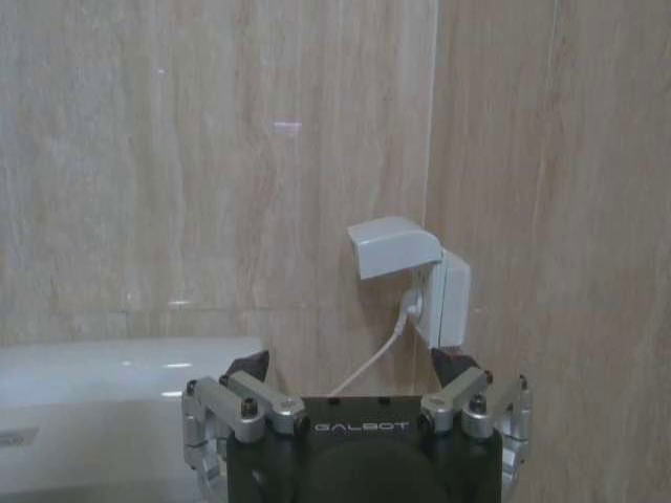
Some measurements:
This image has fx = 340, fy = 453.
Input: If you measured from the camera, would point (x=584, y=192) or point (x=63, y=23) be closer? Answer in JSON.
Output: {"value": "point (x=584, y=192)"}
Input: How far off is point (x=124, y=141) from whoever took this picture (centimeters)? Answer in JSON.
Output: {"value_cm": 47.9}
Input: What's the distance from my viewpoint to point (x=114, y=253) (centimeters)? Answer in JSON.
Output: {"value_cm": 50.0}
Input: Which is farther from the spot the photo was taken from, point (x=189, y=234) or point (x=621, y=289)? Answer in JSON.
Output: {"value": "point (x=189, y=234)"}
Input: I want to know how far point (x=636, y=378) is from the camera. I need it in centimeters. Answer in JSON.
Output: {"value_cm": 24.2}
